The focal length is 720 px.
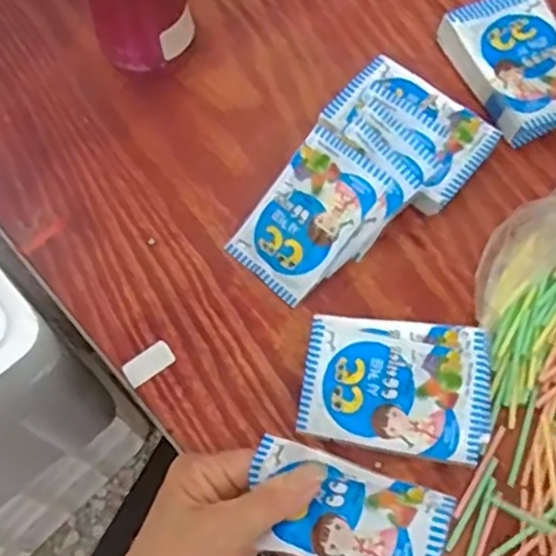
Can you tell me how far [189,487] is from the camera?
358 millimetres

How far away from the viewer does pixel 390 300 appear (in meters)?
0.48

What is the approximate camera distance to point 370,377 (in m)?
0.43

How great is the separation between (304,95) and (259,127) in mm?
42

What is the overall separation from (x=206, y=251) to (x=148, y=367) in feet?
0.29

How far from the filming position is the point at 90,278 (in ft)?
1.59

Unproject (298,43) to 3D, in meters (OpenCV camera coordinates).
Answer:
(0.015, -0.178, 0.556)

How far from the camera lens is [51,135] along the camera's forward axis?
531mm

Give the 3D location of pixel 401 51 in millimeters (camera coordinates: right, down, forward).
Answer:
(94, -170, 551)

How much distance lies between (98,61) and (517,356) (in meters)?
0.37

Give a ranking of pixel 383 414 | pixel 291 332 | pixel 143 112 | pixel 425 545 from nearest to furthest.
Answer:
pixel 425 545 < pixel 383 414 < pixel 291 332 < pixel 143 112

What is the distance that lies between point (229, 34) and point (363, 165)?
0.569 ft

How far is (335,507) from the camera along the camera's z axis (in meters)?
0.35

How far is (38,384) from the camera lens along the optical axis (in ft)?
1.60

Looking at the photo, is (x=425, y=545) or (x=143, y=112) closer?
(x=425, y=545)

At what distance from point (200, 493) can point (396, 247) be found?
216 millimetres

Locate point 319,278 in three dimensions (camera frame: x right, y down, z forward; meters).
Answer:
(0.027, 0.001, 0.468)

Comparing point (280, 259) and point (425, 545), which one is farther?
point (280, 259)

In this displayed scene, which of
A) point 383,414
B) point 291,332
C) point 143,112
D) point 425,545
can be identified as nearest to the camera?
point 425,545

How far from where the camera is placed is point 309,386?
419mm

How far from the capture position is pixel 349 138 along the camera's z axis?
475 millimetres

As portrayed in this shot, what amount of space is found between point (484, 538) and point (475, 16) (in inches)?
14.10
